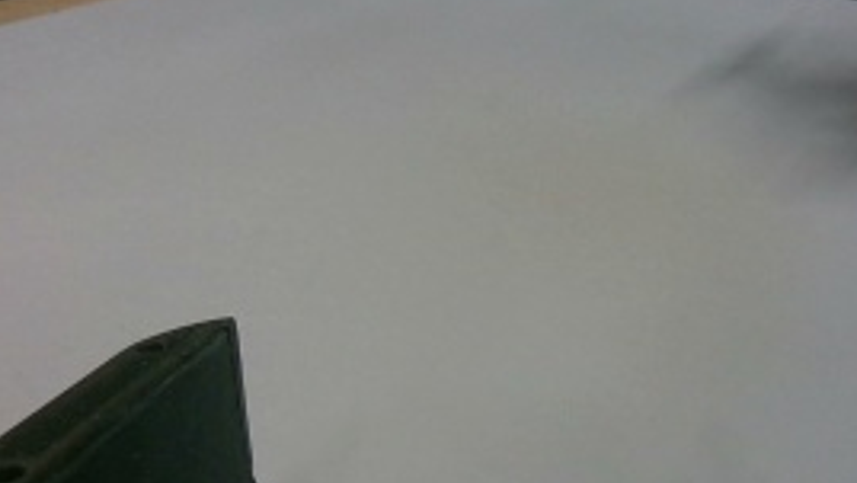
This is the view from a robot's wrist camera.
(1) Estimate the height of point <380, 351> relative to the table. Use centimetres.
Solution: Its height is 0.0cm.
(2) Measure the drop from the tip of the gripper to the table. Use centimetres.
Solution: I'd estimate 7.3cm.
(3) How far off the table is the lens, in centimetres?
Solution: The camera is at 15.4cm.
